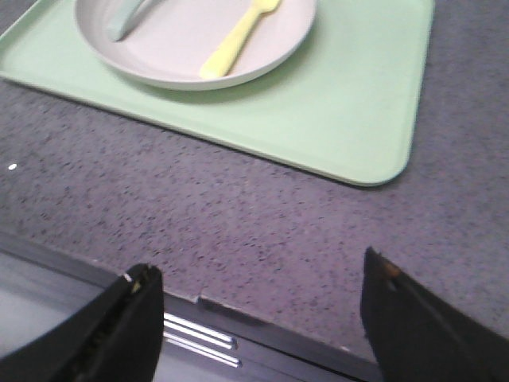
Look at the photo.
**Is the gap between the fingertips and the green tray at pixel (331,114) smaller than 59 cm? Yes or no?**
Yes.

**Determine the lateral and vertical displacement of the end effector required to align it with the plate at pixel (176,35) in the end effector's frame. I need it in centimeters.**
left: 7.8 / up: 7.0

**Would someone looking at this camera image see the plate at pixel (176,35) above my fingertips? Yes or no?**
Yes.

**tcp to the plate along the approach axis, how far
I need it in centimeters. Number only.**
30.6

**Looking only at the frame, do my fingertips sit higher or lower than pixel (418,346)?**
Higher.

